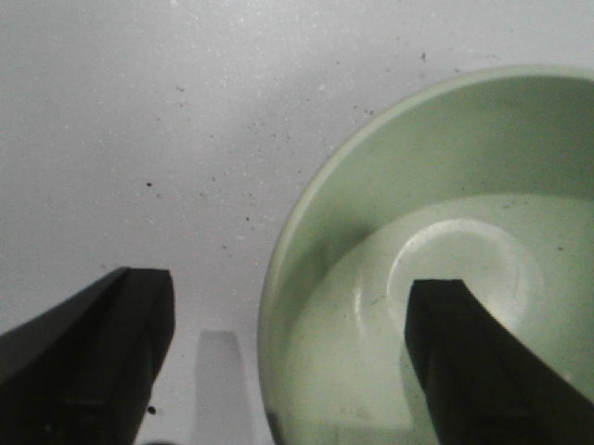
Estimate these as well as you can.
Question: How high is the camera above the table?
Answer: 17.1 centimetres.

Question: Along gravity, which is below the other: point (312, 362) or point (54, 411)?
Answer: Point (312, 362).

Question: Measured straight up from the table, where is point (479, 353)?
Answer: 8.7 centimetres.

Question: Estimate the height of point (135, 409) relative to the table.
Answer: 9.0 centimetres.

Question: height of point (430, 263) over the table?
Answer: 0.0 centimetres.

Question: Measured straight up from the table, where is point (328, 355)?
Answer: 2.1 centimetres.

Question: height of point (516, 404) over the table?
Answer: 9.8 centimetres.

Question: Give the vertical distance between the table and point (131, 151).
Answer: 0.0 centimetres.

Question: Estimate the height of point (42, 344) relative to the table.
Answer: 9.9 centimetres.

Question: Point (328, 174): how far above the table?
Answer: 5.4 centimetres.

